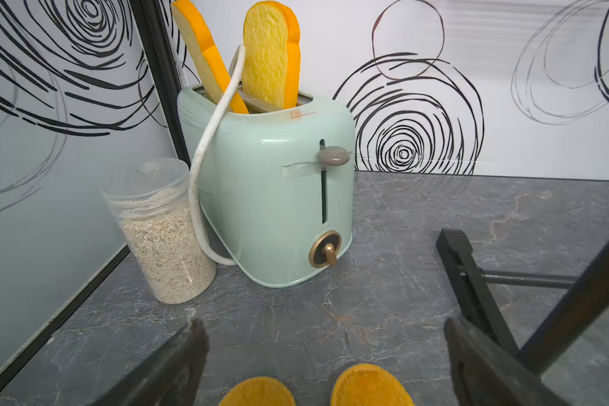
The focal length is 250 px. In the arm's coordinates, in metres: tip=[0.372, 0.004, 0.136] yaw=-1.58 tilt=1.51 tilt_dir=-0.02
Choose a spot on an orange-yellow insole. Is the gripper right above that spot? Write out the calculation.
Orange-yellow insole: at (366, 388)
Going straight down, the gripper lands: below the image
Gap right in the image ≈ 0.035 m
Gap up in the image ≈ 0.035 m
Image right, in the arm's axes = (cos(yaw), sin(yaw)) = (cos(-1.58), sin(-1.58)) = (-0.009, -1.000)
Image up, in the arm's axes = (-sin(yaw), cos(yaw)) = (1.000, -0.009)
Move = gap right × image right + gap up × image up = 0.035 × (-0.009, -1.000) + 0.035 × (1.000, -0.009) = (0.035, -0.035) m
Target = tip + move = (0.372, 0.004) + (0.035, -0.035) = (0.407, -0.031) m
Length of the move = √(0.035² + (-0.035)²) = 0.049 m
Lined up (within 0.02 m)? 0.049 ≥ 0.02, so no
